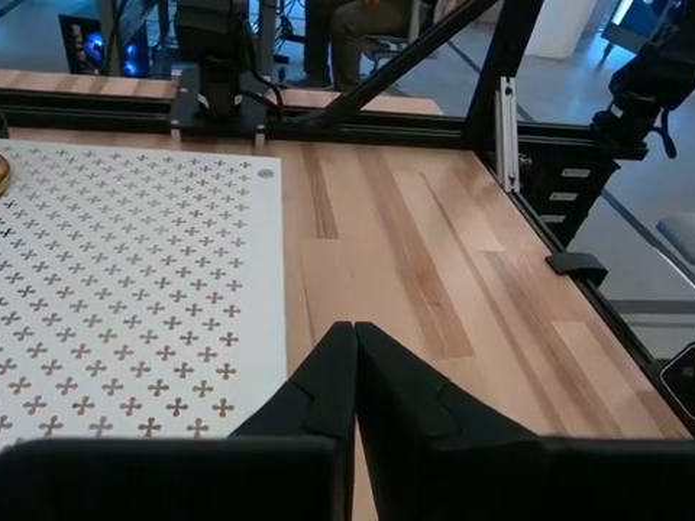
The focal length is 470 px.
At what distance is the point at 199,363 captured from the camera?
0.188 metres

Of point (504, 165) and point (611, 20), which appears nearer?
point (504, 165)

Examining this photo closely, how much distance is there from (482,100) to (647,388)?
44.2 cm

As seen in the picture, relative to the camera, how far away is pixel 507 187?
0.654m

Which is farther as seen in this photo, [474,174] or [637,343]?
[474,174]

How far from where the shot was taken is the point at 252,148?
0.641 metres

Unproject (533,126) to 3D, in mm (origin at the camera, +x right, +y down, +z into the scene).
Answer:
(305, -221, 796)

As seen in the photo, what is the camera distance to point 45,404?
160 mm

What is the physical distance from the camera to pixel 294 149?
66.3 centimetres

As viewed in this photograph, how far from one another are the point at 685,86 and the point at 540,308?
1.530 ft

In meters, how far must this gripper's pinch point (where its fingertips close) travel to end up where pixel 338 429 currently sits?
0.050

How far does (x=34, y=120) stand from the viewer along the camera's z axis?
595mm

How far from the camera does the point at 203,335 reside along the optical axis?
0.658ft

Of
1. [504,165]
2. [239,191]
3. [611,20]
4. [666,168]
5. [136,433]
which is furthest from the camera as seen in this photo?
[611,20]

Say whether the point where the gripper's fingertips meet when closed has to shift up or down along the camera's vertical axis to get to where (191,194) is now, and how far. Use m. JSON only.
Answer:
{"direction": "up", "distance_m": 0.060}

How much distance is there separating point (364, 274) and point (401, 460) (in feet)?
1.318

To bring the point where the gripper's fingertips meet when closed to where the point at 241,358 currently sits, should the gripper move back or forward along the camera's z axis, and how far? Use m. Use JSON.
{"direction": "forward", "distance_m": 0.084}

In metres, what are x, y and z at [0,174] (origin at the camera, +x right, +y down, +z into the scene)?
(-0.195, -0.049, 0.248)

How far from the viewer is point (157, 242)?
0.243m

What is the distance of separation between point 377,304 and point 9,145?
31.1 centimetres

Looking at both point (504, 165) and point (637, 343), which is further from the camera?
point (504, 165)

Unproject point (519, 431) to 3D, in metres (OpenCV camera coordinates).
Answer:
(0.022, 0.022, 0.062)

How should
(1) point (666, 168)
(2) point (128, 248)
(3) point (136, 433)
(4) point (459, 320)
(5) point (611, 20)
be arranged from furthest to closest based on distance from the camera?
(5) point (611, 20), (1) point (666, 168), (4) point (459, 320), (2) point (128, 248), (3) point (136, 433)

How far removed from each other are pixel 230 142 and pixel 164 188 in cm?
38.5

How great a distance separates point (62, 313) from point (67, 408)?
0.053m

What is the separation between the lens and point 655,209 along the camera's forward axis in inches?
102.64

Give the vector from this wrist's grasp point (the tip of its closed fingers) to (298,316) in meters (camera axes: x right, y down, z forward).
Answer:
(-0.045, 0.029, 0.301)
